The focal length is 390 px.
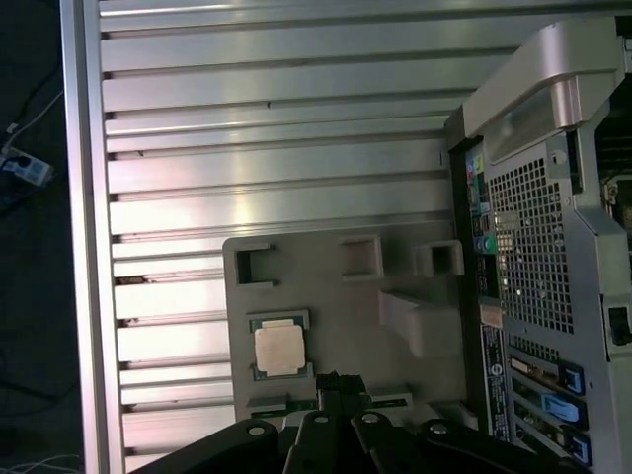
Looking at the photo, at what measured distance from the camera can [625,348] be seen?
20.4cm

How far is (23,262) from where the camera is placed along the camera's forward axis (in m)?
1.168

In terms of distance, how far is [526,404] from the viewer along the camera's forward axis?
321 millimetres

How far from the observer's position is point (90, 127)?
0.372 meters

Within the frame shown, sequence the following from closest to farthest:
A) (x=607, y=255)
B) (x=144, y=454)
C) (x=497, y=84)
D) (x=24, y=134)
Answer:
(x=607, y=255), (x=497, y=84), (x=144, y=454), (x=24, y=134)

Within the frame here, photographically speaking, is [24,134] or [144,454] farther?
[24,134]

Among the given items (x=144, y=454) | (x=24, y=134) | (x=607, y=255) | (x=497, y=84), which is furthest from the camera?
(x=24, y=134)

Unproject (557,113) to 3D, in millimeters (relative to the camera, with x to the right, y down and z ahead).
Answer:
(138, -74, 221)

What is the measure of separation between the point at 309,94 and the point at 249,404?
293mm

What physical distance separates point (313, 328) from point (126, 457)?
212 mm

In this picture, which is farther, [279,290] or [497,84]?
[279,290]

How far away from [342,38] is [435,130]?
12.9 centimetres

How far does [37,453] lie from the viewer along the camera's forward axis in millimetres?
1158

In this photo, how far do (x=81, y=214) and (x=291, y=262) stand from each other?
8.03 inches

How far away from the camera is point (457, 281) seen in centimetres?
36.6

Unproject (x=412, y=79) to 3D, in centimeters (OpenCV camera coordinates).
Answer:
(9.4, -15.8, 37.8)

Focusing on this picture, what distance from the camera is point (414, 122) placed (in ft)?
1.239

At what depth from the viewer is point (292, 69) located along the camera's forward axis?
377 millimetres

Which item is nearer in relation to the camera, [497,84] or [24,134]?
[497,84]

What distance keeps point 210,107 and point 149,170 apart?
8.4 centimetres

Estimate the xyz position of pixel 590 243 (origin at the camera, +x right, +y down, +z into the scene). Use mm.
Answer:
(150, 1, 211)

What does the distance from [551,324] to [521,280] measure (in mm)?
40

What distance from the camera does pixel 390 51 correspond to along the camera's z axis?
380 millimetres
